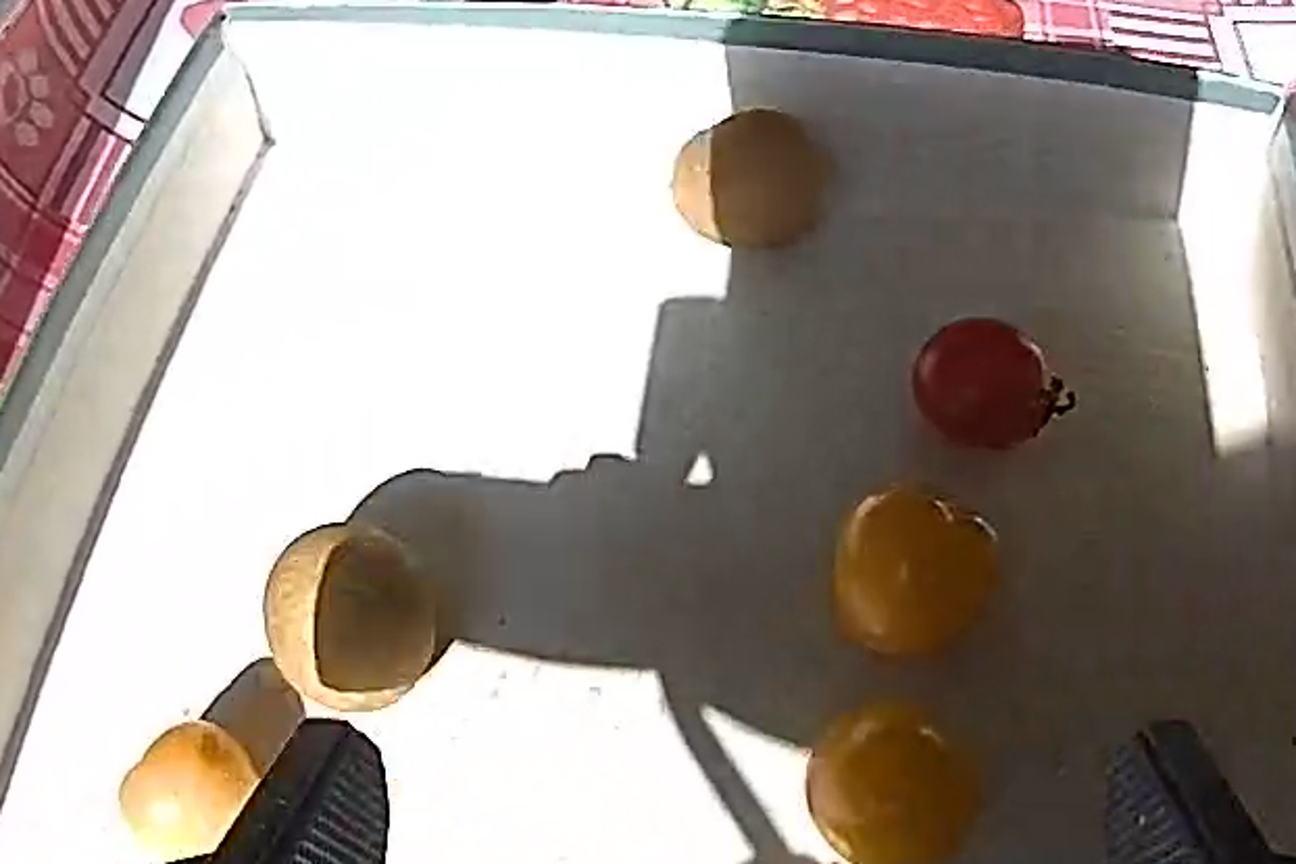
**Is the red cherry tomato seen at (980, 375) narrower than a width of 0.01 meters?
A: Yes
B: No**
B

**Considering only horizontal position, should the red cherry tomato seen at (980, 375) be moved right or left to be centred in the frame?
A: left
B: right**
A

